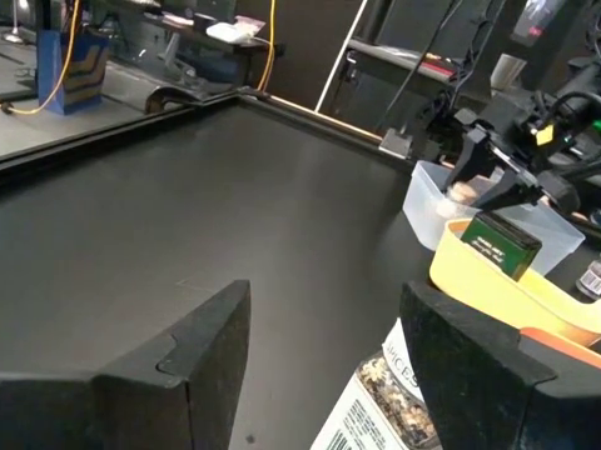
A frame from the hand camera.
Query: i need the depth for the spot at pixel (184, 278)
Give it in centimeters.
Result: Approx. 31.3 cm.
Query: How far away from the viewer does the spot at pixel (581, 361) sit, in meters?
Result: Approx. 0.066 m.
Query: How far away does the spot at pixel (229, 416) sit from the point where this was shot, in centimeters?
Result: Approx. 8.1 cm.
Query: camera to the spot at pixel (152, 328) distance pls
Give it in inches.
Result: Approx. 10.3 in.
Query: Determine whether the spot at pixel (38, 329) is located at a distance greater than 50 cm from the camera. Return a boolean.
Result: False
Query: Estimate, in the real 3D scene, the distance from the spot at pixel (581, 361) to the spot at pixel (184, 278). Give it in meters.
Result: Approx. 0.282 m.
